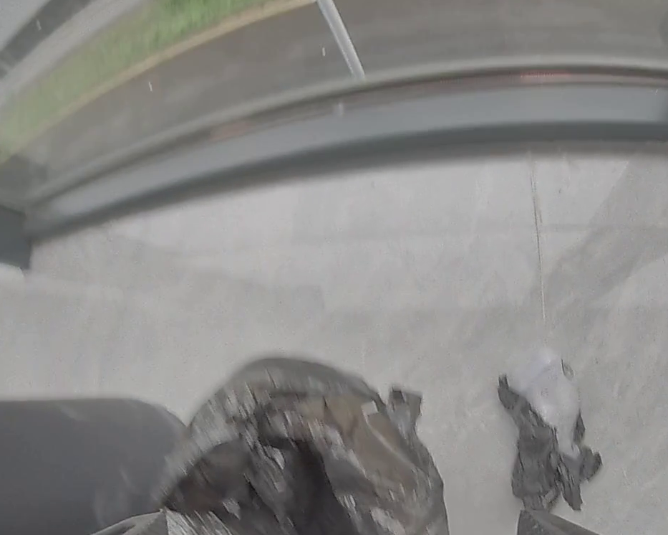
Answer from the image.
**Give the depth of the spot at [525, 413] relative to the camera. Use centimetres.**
Depth: 35.0 cm.

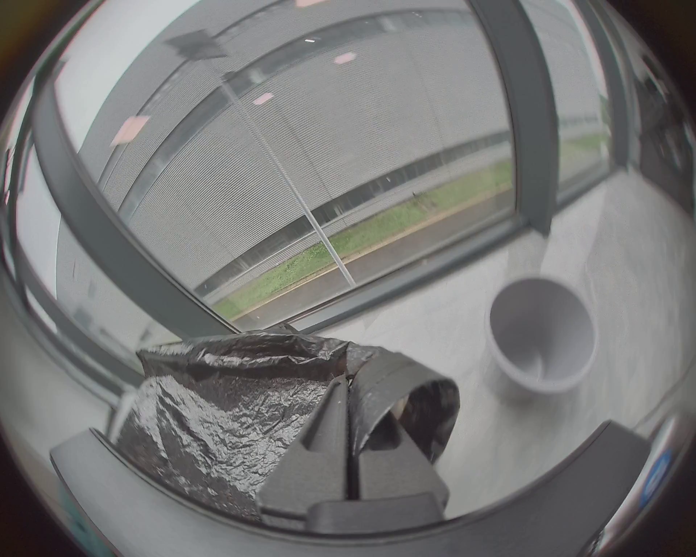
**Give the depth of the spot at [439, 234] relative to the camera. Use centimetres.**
Depth: 65.8 cm.

